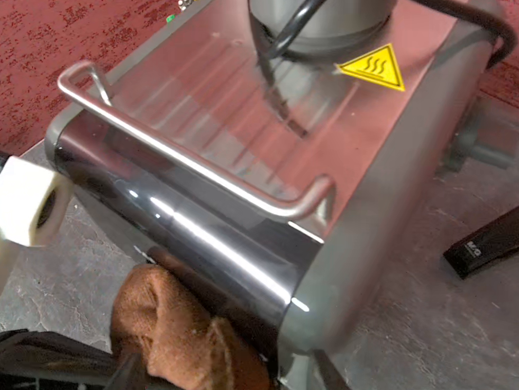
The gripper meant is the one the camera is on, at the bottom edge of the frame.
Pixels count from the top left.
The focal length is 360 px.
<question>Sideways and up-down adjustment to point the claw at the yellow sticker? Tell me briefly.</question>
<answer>7.5 cm right and 5.3 cm up.</answer>
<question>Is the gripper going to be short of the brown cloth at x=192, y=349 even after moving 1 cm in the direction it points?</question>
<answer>yes</answer>
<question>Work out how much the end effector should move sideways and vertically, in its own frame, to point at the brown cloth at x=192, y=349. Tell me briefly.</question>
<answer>The gripper should go 1.1 cm left and 3.0 cm down.</answer>
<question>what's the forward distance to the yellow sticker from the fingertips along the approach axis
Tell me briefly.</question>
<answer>Something like 11.5 cm.</answer>
